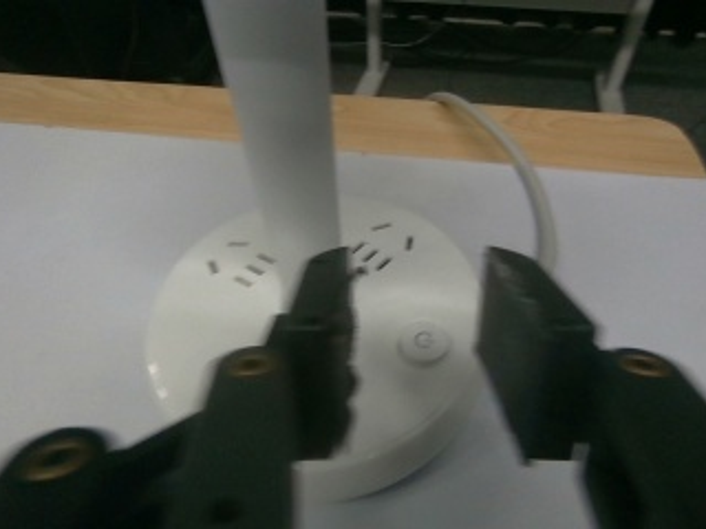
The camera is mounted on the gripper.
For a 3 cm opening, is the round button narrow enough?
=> yes
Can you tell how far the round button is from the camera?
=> 15.5 cm
